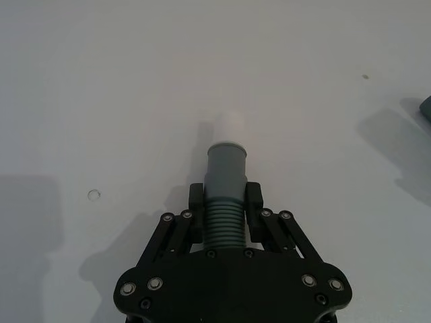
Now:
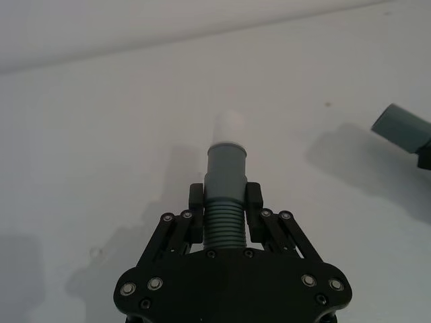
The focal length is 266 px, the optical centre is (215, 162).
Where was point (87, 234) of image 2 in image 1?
[88, 175]
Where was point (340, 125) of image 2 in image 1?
[381, 100]
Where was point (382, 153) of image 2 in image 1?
[424, 138]
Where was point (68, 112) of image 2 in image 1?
[83, 45]
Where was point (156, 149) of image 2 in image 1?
[173, 96]
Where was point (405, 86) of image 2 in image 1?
out of view
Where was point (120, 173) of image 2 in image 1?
[130, 116]
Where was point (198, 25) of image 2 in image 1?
out of view
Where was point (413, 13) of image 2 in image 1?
out of view
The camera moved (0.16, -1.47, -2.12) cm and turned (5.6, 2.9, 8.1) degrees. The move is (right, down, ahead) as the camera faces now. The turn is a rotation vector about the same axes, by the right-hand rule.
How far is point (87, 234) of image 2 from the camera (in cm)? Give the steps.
In image 1: (88, 175)
Lens distortion: small
Corrected for the turn = (88, 175) rotated by (-5.6, -2.9, -8.1) degrees = (74, 221)
Disparity in x = 74 − 87 = -13 px
Pixels from centre = 74 − 215 = -141 px
Depth = (focal length × move right − pixels from centre × move ahead) ÷ disparity = (266 × 0.16 − (-141) × (-2.12)) ÷ (-13) = (42.56 − 298.92) ÷ (-13) = -256.36 ÷ (-13) = 19.7 cm
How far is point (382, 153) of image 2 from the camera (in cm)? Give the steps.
In image 1: (424, 138)
Lens distortion: small
Corrected for the turn = (424, 138) rotated by (-5.6, -2.9, -8.1) degrees = (398, 137)
Disparity in x = 398 − 382 = 16 px
Pixels from centre = 398 − 215 = 183 px
Depth = (focal length × move right − pixels from centre × move ahead) ÷ disparity = (266 × 0.16 − 183 × (-2.12)) ÷ 16 = (42.56 − (-387.96)) ÷ 16 = 430.52 ÷ 16 = 26.9 cm
